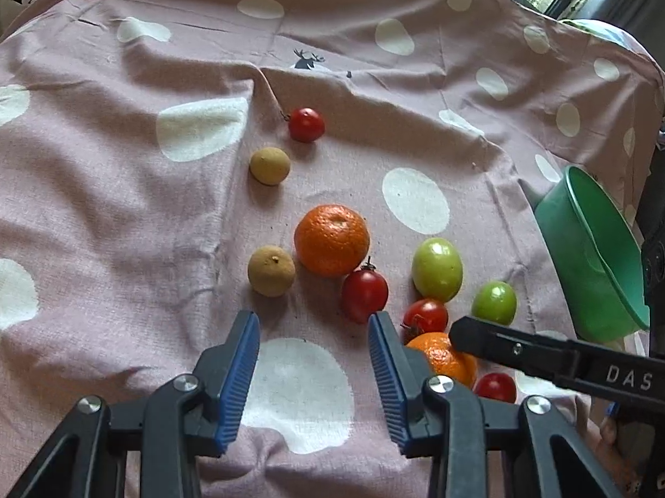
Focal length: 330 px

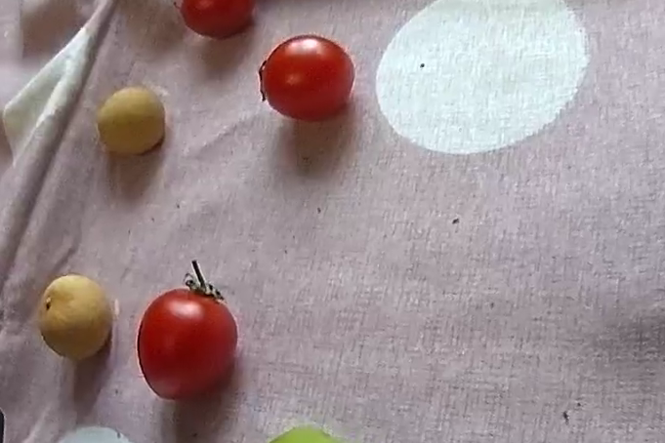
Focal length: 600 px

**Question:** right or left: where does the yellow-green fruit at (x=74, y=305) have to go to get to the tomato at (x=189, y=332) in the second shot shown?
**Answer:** right

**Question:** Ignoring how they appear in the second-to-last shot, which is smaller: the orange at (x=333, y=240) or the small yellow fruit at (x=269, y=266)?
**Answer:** small yellow fruit

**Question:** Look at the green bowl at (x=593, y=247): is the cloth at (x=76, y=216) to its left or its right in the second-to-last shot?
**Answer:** left

